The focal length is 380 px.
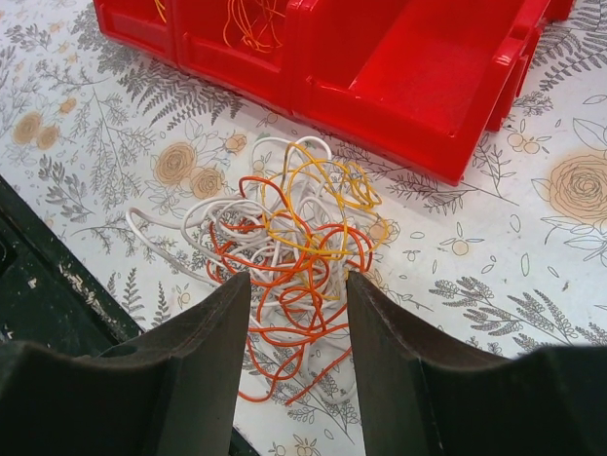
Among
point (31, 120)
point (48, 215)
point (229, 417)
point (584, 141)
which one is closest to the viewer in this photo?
point (229, 417)

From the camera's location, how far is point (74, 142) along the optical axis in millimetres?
372

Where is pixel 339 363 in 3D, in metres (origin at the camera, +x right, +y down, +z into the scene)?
(0.021, 0.080, 0.225)

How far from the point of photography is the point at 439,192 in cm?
23.9

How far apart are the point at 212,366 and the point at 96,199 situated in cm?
30.1

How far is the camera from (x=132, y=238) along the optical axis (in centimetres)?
30.8

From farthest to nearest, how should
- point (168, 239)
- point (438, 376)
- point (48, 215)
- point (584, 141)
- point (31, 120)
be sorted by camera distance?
point (31, 120) > point (48, 215) > point (168, 239) > point (584, 141) > point (438, 376)

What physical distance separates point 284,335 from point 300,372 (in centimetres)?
2.5

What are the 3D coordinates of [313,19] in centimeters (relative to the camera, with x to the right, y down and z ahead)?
(0.6, -12.1, 22.2)

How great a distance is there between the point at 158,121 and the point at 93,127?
0.08m

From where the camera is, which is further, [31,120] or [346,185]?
[31,120]

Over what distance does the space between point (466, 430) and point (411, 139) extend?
7.35 inches

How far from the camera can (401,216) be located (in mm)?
242

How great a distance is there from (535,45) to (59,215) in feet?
1.24

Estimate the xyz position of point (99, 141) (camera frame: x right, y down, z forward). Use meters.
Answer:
(-0.193, -0.082, 0.361)

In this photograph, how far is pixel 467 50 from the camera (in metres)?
0.27

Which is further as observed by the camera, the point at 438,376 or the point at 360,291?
the point at 360,291

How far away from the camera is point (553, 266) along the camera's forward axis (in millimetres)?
206

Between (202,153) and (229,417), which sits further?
(202,153)

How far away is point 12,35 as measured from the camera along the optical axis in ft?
1.59

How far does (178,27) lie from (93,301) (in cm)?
22.9

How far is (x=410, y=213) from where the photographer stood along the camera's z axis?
0.24m

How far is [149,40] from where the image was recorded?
332 millimetres
